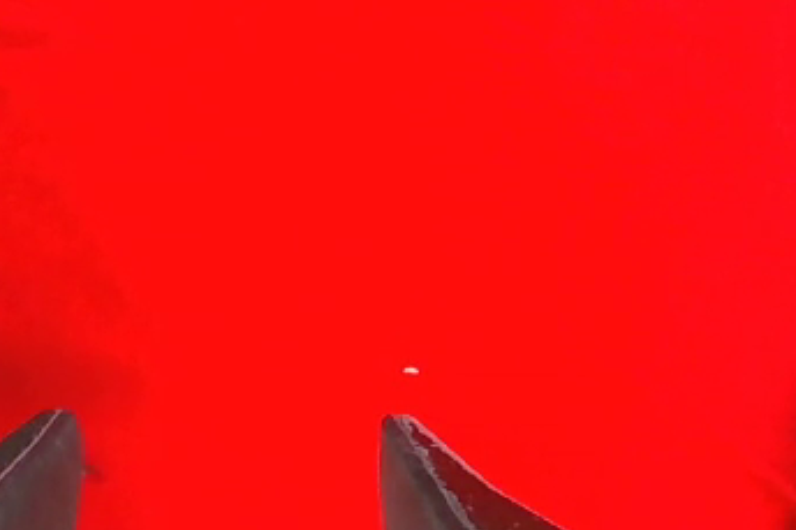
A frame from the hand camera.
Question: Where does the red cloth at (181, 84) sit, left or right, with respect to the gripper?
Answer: Confirmed: left.

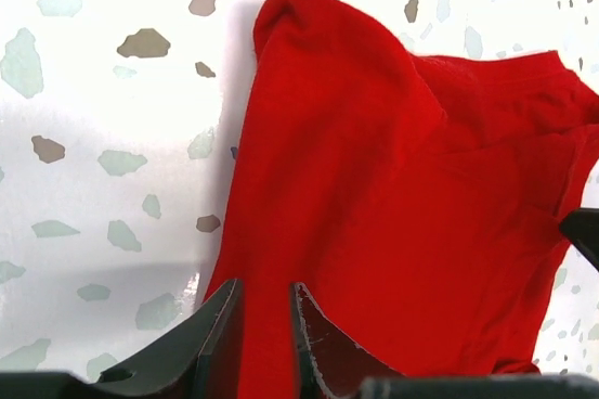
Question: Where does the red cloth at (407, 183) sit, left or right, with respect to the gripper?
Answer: Confirmed: right.

